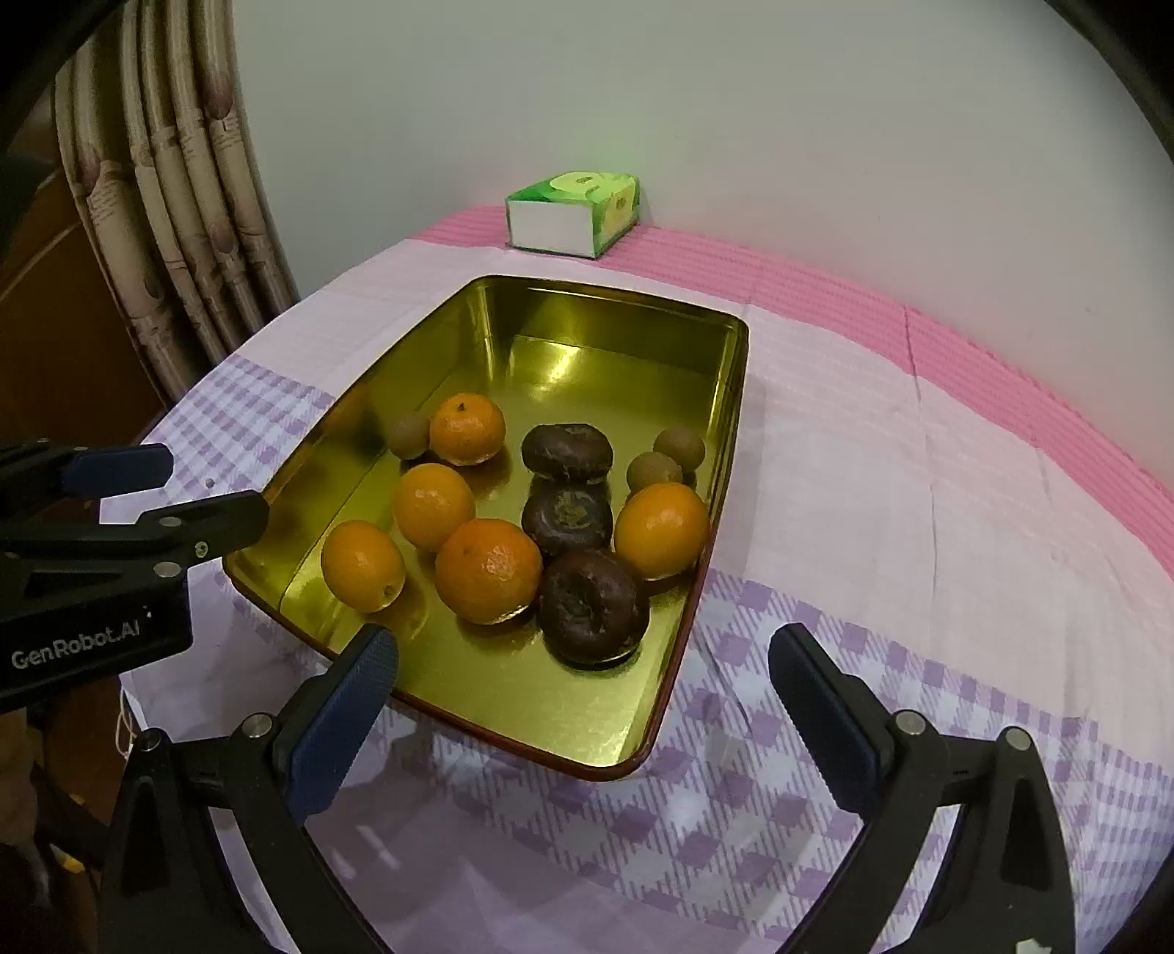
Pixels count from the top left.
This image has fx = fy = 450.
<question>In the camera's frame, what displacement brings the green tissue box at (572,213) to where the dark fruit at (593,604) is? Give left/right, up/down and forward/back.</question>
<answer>0.014 meters to the right / 0.295 meters down / 0.203 meters back.</answer>
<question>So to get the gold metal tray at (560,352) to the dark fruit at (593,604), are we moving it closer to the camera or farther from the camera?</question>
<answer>Closer.</answer>
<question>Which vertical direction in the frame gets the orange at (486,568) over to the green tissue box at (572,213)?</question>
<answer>Up.</answer>
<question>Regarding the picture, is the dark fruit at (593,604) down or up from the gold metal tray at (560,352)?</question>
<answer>Down.</answer>
